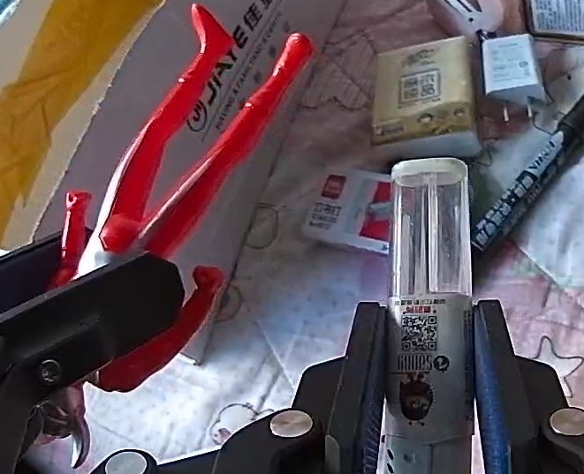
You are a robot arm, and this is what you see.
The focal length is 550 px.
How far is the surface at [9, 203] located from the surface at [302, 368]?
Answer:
Somewhere around 0.301 meters.
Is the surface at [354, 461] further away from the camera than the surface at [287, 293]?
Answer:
No
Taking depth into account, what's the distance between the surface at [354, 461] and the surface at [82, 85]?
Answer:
About 0.461 meters, straight-line.
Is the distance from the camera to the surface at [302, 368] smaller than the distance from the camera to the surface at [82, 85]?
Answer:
Yes
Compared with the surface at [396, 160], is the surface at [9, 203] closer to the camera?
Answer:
No
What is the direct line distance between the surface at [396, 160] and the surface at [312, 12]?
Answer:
Close to 0.142 meters.
